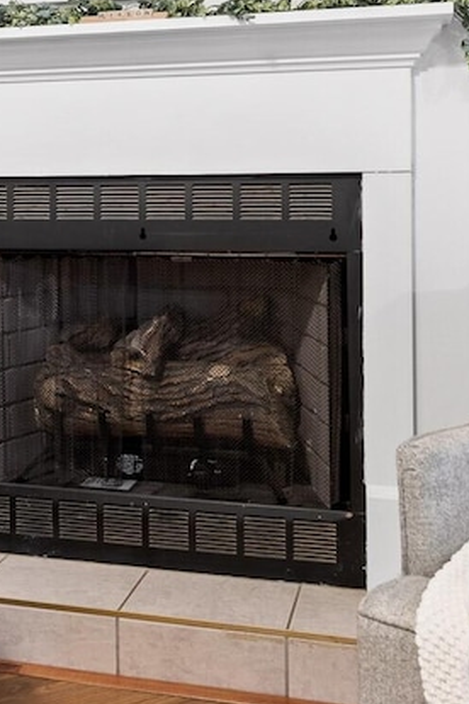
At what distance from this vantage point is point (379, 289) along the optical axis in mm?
2218

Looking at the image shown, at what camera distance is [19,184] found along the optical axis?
2362mm

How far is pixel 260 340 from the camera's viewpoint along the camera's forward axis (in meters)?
2.37

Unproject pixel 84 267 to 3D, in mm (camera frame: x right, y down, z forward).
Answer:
(-343, -191, 2418)

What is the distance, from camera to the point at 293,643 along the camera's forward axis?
2.07 meters

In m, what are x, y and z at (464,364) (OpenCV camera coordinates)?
(0.46, 0.02, 2.26)

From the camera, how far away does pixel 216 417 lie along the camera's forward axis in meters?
2.41

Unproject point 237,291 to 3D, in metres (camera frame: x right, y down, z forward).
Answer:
(0.00, -0.13, 2.36)

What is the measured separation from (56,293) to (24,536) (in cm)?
55

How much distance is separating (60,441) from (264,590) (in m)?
0.58

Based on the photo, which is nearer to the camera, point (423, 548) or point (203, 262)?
point (423, 548)

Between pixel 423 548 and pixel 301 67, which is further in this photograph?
pixel 301 67

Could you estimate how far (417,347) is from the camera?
7.43ft

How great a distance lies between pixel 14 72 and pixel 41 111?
4.2 inches

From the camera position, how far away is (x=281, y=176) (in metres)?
2.24

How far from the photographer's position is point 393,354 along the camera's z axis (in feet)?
7.34

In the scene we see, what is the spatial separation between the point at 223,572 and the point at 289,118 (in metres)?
0.97

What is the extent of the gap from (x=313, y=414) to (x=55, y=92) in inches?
35.3

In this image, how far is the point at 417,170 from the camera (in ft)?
7.24

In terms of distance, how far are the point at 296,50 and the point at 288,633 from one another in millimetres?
1125

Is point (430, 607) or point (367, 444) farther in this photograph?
point (367, 444)
